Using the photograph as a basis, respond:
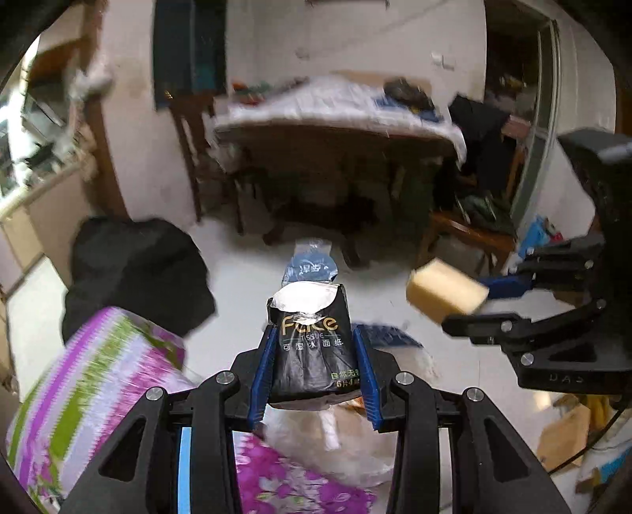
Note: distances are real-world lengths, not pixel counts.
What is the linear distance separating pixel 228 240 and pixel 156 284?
1.963 ft

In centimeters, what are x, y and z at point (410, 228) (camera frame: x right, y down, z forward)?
(62.6, -26.8, 149.9)

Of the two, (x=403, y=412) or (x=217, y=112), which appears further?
(x=217, y=112)

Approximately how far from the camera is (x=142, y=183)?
43.44 inches

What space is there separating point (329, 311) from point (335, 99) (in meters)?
1.05

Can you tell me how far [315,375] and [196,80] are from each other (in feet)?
6.58

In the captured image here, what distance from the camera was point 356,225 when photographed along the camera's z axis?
1.20 meters

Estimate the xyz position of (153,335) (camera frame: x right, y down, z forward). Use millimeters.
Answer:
(-369, 151, 450)

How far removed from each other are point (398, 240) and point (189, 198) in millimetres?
1442

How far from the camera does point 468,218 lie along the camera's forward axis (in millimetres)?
818

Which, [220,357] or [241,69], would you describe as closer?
[220,357]

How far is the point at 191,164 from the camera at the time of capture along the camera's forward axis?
136.5 centimetres

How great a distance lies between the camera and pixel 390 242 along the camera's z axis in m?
1.41

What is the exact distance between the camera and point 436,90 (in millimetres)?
1131

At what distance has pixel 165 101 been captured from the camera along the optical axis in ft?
3.29

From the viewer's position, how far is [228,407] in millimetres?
64

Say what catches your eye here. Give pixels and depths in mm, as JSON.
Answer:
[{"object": "black tissue packet", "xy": [312, 355], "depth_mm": 100}]

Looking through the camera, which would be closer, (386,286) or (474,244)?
(474,244)
